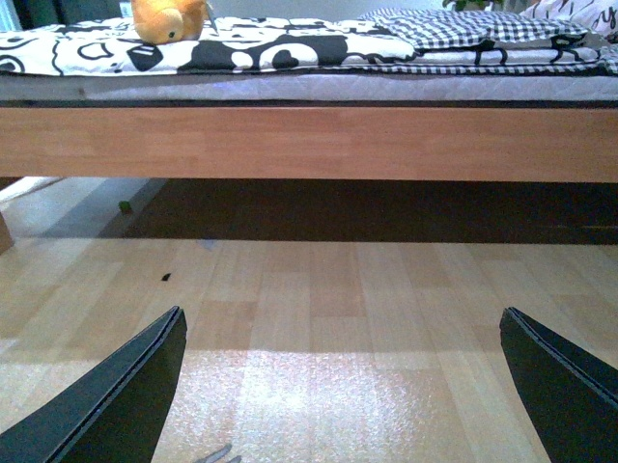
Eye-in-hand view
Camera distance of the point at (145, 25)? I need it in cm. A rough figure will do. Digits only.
85
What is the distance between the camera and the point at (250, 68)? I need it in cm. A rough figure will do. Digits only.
81
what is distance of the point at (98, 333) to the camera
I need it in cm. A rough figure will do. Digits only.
82
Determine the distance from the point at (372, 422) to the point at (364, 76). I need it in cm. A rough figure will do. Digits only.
67
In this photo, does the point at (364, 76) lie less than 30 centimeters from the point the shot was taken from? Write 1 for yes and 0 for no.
0
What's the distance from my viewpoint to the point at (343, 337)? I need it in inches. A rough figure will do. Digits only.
32
